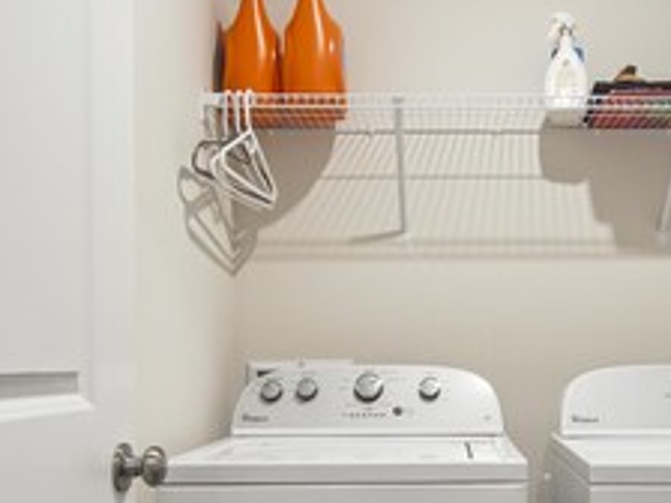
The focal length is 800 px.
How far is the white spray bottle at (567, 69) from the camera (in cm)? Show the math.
Edge pixels: (569, 13), (560, 126)
True size ≈ 29.6 cm
Size in the image = sqrt((569 - 560)^2 + (126 - 13)^2) = 113 px
Depth = focal length * true size / size in the image = 800 * 29.6 / 113 = 209.6 cm
